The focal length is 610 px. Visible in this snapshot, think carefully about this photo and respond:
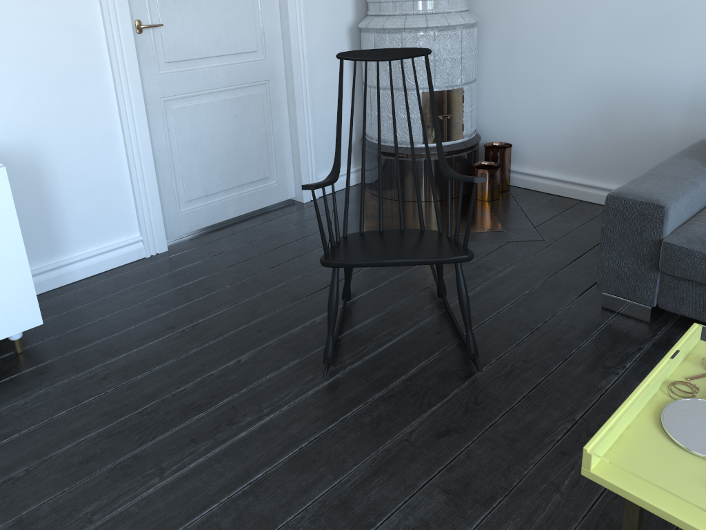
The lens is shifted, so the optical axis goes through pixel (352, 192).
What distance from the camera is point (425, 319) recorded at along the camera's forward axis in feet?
7.82

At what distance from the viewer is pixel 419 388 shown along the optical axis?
1.98m

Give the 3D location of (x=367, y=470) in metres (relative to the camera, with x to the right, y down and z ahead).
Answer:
(0.04, 0.76, 1.66)

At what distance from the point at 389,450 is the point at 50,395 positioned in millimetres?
1168

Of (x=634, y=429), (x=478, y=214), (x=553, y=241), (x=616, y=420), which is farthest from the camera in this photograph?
(x=634, y=429)

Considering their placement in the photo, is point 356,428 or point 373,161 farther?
point 373,161

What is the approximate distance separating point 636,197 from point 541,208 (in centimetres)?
129

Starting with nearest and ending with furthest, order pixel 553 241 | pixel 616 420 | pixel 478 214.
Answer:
1. pixel 553 241
2. pixel 478 214
3. pixel 616 420

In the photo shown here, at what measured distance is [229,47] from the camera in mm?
3285

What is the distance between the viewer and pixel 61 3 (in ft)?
8.57

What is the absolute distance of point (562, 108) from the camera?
3531mm

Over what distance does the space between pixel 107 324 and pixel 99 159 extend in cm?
81

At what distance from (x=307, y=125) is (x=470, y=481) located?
2.45 metres

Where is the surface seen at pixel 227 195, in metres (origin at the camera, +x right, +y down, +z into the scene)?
(-0.72, 0.02, 3.47)

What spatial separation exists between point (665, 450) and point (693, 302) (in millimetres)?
9151

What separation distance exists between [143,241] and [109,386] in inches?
43.3

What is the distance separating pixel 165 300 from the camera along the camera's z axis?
2.65 m

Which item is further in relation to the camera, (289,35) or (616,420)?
(616,420)

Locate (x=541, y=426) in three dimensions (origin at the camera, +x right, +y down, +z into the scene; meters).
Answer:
(0.55, 0.69, 1.78)

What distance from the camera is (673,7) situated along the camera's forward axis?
9.75 ft

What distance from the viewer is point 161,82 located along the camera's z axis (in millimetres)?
3053

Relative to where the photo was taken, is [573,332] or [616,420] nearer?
[573,332]

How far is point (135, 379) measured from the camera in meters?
2.11
